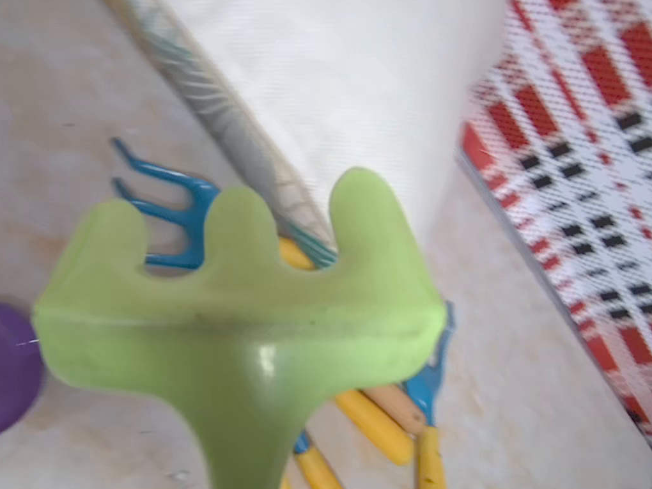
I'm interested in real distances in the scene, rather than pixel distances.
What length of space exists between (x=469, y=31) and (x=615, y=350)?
621 mm

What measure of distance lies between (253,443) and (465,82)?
0.850ft

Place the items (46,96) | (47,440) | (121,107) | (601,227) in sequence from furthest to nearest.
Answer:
(601,227) > (121,107) > (46,96) > (47,440)

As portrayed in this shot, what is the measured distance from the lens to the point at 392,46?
241mm

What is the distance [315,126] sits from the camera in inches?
9.32

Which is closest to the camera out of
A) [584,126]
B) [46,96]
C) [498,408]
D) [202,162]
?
[46,96]

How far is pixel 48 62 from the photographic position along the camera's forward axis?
0.869 feet

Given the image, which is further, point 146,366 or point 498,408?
point 498,408

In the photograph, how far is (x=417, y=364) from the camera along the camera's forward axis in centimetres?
8.1

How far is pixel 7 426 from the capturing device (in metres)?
0.177

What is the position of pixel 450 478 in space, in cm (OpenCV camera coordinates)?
(11.5, 20.9, 42.0)

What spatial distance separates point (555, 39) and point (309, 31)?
0.406 m

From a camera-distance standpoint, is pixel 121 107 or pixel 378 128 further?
pixel 121 107

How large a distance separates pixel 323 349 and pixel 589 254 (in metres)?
0.687

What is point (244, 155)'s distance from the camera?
0.259m

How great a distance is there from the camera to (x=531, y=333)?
1.939ft

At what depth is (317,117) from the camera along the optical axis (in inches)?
9.27

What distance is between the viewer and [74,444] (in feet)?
0.700

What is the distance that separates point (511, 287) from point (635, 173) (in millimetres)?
175

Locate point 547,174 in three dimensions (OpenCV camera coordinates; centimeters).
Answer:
(27.1, -7.8, 62.8)

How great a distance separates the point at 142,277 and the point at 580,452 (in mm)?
668

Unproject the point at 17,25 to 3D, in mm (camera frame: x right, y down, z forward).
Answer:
(-197, -132, 258)

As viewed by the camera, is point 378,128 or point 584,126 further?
point 584,126
